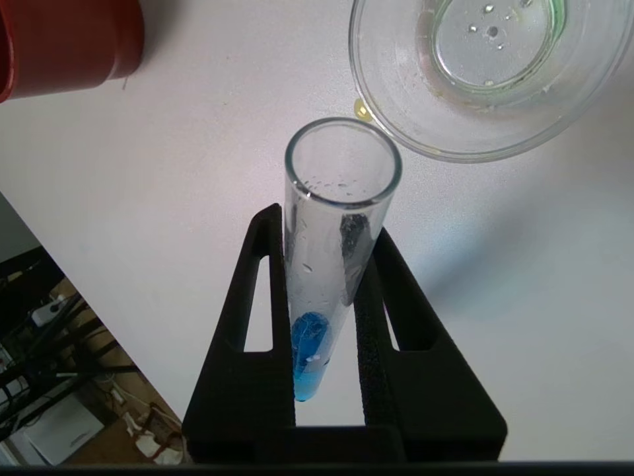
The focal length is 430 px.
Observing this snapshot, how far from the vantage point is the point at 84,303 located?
1.366 m

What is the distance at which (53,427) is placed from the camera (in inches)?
86.89

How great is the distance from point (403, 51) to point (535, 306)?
13.4 cm

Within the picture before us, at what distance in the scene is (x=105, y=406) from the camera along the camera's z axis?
2.416 metres

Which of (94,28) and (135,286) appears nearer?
(94,28)

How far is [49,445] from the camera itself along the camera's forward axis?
7.008ft

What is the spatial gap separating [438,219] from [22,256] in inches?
72.21

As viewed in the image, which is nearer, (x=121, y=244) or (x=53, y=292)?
(x=121, y=244)

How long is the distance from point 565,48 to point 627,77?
2.4 centimetres

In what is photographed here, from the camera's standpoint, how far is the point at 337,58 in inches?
8.47

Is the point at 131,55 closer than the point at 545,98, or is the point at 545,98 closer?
the point at 545,98

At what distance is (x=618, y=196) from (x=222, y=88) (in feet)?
0.680

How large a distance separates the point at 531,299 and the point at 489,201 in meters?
0.052

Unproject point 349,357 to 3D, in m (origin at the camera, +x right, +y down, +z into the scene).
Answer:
(0.021, 0.078, 0.283)

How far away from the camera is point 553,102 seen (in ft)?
0.565

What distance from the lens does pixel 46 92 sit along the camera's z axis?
23.6cm

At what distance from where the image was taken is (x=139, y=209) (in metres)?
0.340

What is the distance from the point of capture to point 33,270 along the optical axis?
1.679 metres

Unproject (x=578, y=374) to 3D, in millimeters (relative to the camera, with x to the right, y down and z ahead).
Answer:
(125, 65, 215)

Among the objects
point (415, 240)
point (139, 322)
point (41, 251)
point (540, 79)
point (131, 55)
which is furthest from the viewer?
point (41, 251)

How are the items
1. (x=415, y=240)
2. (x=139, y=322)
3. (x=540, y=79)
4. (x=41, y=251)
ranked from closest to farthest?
(x=540, y=79), (x=415, y=240), (x=139, y=322), (x=41, y=251)

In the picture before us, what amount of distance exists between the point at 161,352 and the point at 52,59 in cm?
28.0

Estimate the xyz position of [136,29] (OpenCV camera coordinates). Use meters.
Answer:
(-0.115, -0.132, 0.259)
